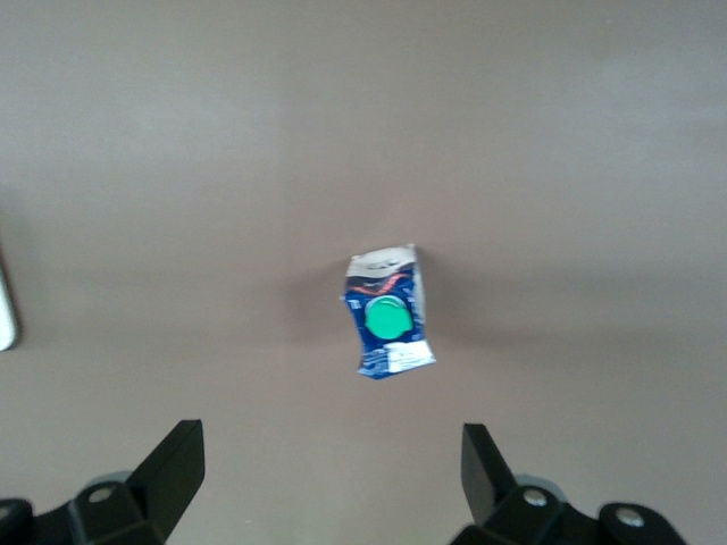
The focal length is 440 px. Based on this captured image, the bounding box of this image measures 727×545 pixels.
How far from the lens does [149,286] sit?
1.835 ft

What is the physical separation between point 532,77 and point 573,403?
0.398 meters

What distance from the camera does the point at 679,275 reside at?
51.3 centimetres

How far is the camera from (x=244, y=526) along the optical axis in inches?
25.04

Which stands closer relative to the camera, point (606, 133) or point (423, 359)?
point (423, 359)

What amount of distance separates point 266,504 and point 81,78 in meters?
0.601

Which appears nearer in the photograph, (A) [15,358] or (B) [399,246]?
(B) [399,246]

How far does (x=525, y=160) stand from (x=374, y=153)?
171 millimetres

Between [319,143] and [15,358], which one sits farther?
[15,358]

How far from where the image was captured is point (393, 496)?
60.9cm

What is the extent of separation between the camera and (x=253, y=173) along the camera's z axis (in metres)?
0.519

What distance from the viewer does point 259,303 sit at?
1.822 feet

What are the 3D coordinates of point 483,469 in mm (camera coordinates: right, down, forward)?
(32, 53, 120)

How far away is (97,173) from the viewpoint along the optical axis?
530mm

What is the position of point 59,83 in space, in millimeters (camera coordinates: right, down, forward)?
(-359, -223, 509)

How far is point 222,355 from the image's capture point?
575 mm

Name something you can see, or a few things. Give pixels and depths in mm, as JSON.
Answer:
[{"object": "milk", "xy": [389, 312], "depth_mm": 345}]

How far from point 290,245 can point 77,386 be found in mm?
364
